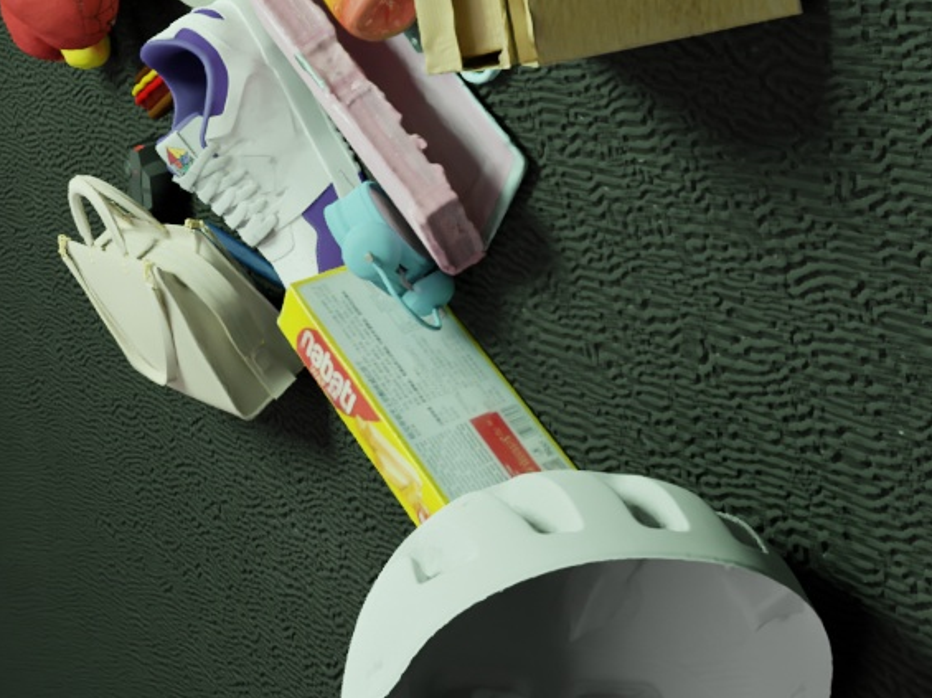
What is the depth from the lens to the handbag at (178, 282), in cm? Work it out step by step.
Edges: (68, 184), (279, 397)
Real size parallel to the image plane ≈ 22.8 cm
Apparent size = sqrt((279 - 68)^2 + (397 - 184)^2) = 300 px
Focal length ≈ 1510 px
Distance from the camera = focal length * real size / apparent size = 1510 * 22.8 / 300 = 114.8 cm
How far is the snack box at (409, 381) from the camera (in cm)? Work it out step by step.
Edges: (335, 269), (486, 488)
Real size parallel to the image plane ≈ 16.3 cm
Apparent size = sqrt((486 - 335)^2 + (488 - 269)^2) = 266 px
Distance from the camera = focal length * real size / apparent size = 1510 * 16.3 / 266 = 92.5 cm
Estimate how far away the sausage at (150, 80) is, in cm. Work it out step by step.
Edges: (174, 21), (155, 120)
Real size parallel to the image plane ≈ 7.7 cm
Apparent size = sqrt((174 - 155)^2 + (120 - 21)^2) = 101 px
Distance from the camera = focal length * real size / apparent size = 1510 * 7.7 / 101 = 115.1 cm
